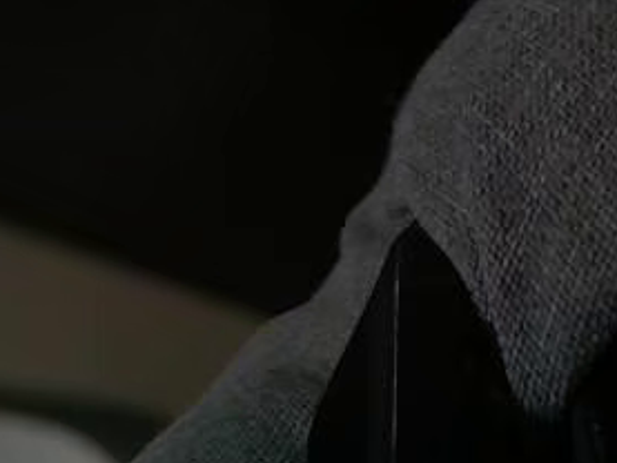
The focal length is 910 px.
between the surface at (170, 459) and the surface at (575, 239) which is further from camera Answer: surface at (170, 459)
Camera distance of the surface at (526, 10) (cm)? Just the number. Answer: 9.1
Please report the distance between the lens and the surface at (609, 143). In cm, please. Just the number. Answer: 7.4
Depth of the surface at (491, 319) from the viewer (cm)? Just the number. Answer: 7.9
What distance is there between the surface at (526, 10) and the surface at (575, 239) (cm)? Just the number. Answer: 2.9
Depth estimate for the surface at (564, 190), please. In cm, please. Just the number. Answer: 7.6
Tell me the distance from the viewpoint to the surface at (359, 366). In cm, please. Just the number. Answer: 8.0
